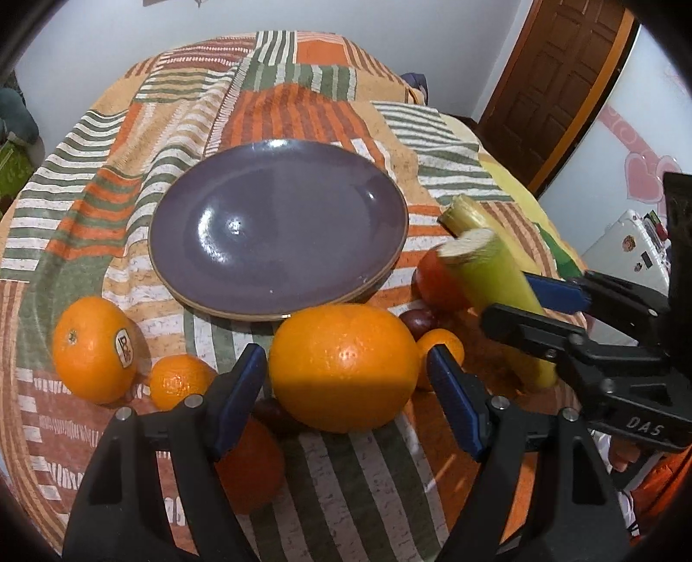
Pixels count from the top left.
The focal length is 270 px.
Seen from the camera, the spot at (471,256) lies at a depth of 10.5 cm.
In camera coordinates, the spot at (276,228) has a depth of 18.4 cm.
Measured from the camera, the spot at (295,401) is 9.2 cm away.
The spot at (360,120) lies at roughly 29.0 cm from the camera.
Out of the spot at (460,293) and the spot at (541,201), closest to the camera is the spot at (460,293).
